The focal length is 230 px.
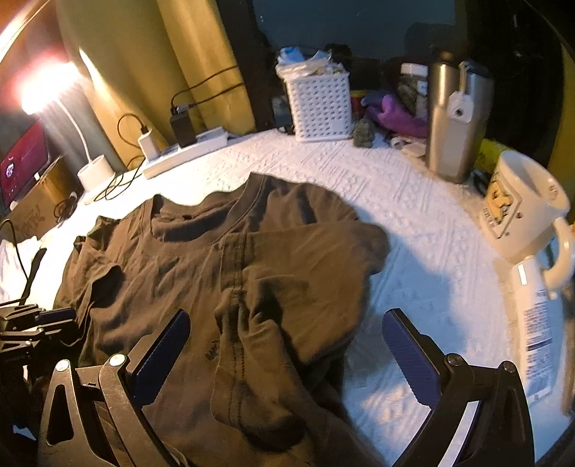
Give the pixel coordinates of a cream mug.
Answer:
[526,207]

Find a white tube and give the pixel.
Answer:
(537, 325)

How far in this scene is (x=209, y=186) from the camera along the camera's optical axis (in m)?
0.32

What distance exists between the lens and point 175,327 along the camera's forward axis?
0.282ft

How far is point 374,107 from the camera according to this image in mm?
354

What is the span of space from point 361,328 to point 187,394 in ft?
0.46

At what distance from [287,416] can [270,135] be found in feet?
1.44

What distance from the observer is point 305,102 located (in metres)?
0.32

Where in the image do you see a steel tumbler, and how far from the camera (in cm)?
(456, 122), 17.2 cm

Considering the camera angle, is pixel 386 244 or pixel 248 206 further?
pixel 248 206

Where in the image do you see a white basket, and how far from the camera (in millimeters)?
(320, 105), 318 millimeters

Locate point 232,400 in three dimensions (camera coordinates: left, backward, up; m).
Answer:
(0.034, -0.109, -0.102)

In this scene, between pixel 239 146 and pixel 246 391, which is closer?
pixel 246 391

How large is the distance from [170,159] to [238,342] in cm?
39.0

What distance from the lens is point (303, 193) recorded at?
24.3 cm

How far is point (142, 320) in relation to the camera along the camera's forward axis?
17.1cm

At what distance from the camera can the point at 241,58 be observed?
1.038ft

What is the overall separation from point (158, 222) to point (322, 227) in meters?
0.21

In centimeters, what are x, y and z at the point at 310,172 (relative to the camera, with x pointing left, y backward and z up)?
(-3.1, -29.8, 8.2)

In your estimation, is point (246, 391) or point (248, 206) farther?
point (248, 206)

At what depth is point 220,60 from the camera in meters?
0.30
